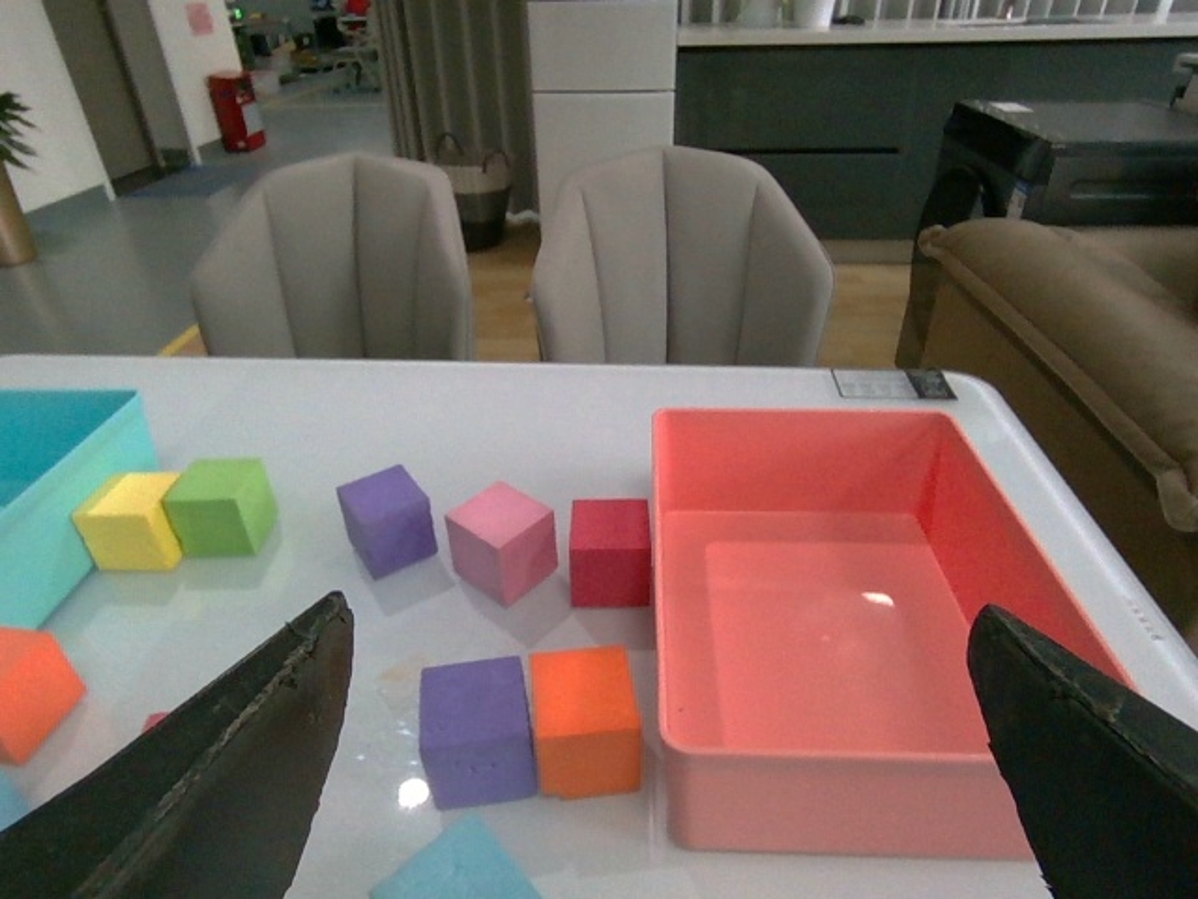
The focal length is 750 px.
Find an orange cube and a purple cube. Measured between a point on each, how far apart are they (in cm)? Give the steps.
Orange cube: at (584, 697), depth ≈ 43.7 cm
Purple cube: at (476, 731), depth ≈ 41.7 cm
Gap across the image ≈ 6.2 cm
Depth gap = 43.7 − 41.7 = 2.0 cm
Total distance = √(gap across the image² + depth gap²) = √(6.2² + 2.0²) = 6.5 cm
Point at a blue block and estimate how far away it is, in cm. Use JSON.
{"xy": [463, 862], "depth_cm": 38.3}
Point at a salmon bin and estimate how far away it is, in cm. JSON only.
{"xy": [833, 547], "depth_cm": 63.2}
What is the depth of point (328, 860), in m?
0.420
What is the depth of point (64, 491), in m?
0.587
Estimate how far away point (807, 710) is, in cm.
49.3
